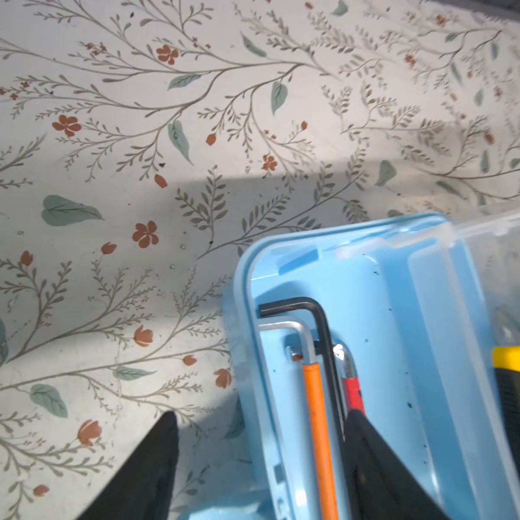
### Given the gripper's current pointing direction, how far ahead of the fingertips is the blue box at <375, 288> (millimeters)?
144 millimeters

### Is the blue box at <375, 288> to the gripper's left or to its right?
right

